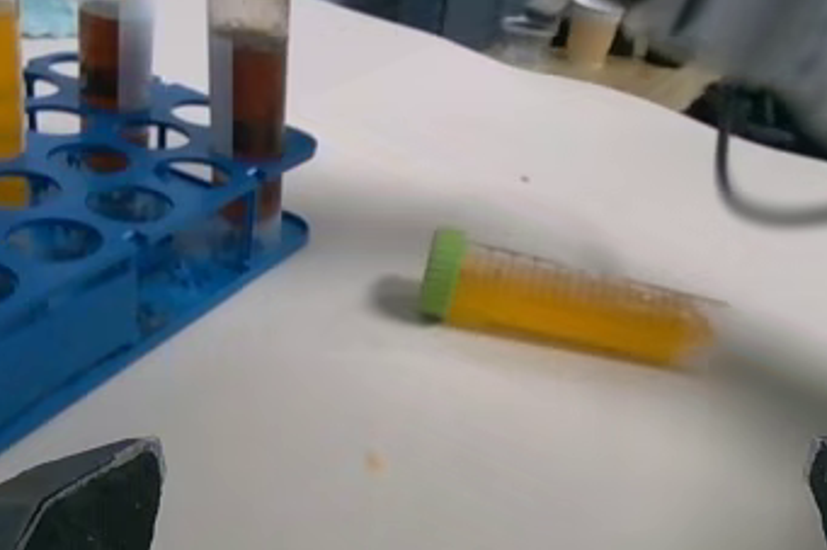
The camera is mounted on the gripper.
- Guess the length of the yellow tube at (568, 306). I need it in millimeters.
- It's 110 mm long.
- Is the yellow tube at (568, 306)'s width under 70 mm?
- Yes
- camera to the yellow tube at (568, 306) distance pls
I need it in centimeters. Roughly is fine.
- 36 cm.
